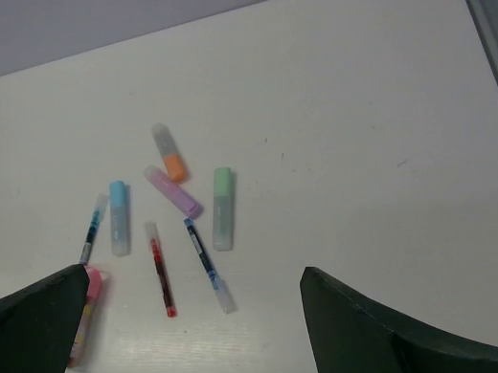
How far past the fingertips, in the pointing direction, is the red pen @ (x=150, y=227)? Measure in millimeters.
264 mm
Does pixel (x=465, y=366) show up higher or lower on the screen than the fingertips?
Lower
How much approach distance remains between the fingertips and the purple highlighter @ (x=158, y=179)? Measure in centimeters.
33.4 cm
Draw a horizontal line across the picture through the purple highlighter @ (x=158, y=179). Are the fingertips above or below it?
Below
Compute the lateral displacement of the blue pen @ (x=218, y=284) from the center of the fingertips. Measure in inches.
Right by 0.8 in
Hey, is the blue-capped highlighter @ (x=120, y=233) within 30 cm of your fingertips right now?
No
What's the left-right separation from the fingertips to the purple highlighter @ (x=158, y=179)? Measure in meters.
Left by 0.069 m
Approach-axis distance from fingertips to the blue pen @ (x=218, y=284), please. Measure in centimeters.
16.6 cm
